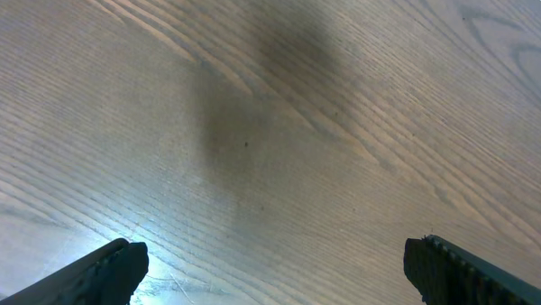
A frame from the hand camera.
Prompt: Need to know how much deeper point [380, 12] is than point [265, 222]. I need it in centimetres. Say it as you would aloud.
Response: six centimetres

